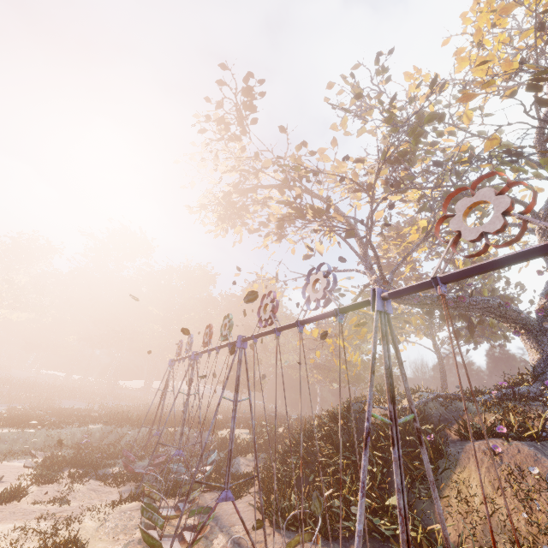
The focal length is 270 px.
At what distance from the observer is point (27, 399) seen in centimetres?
3806

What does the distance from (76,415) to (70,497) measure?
18916mm

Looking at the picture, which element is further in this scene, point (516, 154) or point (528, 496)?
point (516, 154)

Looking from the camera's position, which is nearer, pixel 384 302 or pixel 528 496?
pixel 384 302

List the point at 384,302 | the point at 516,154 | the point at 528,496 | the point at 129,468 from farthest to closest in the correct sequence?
the point at 129,468 > the point at 516,154 > the point at 528,496 > the point at 384,302

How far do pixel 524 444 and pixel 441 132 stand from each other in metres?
13.5

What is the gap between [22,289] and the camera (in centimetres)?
5262

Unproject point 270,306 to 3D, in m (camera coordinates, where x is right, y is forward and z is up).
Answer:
(-0.12, 8.34, -1.00)

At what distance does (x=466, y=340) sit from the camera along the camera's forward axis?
973 inches

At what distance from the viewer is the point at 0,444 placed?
17.5 m

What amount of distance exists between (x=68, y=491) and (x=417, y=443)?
15.2 m

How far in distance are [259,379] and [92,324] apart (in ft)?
150

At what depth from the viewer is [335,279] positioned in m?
6.09

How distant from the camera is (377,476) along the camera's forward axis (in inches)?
414

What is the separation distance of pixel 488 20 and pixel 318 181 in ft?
67.6

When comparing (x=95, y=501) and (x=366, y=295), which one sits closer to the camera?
(x=95, y=501)

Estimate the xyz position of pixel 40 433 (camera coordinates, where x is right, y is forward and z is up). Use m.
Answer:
(-16.18, 19.00, -11.07)

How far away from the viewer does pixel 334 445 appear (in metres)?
13.2

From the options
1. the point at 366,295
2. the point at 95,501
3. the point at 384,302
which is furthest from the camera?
the point at 366,295

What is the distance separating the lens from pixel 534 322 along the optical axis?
48.8 feet

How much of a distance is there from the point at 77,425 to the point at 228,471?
20.6 meters

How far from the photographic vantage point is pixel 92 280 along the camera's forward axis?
6062 cm

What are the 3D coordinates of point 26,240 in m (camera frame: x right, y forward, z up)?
(-48.60, 53.91, 6.65)
